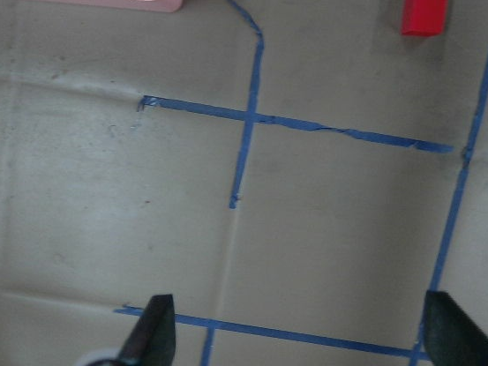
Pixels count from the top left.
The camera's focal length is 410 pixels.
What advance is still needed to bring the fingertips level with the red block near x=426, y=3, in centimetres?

24.9 cm.

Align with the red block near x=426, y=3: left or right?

Right.

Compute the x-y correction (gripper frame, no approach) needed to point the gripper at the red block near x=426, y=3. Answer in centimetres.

13.9 cm to the right, 17.4 cm up.

